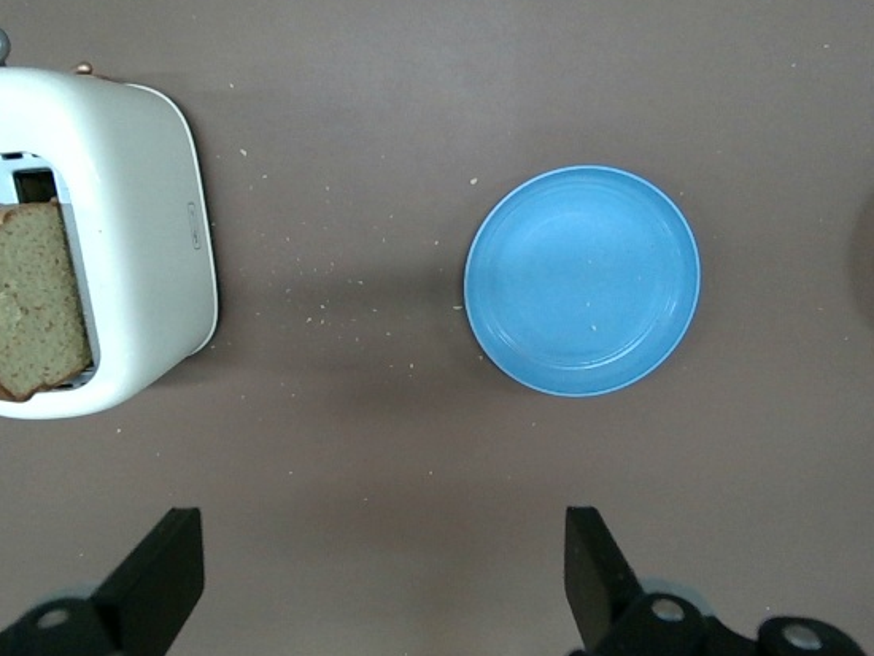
Query: For someone behind the camera facing the same way, is the white toaster on their right-hand side?
Result: No
Query: Which direction, left or right, would a camera pan that heads away from the white toaster?
Result: Right
